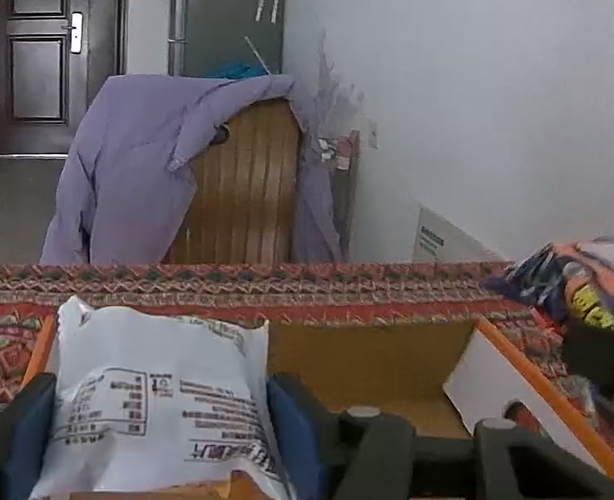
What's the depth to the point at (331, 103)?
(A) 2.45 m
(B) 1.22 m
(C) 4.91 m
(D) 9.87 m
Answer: (A)
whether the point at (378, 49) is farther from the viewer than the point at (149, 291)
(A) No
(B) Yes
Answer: (B)
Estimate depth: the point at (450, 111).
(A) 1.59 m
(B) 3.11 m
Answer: (A)
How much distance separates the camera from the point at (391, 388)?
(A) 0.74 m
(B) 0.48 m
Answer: (B)
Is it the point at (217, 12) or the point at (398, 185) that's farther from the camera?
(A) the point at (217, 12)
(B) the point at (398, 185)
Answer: (A)
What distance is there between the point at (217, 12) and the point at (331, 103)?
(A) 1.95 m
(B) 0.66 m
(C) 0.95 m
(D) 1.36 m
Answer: (C)
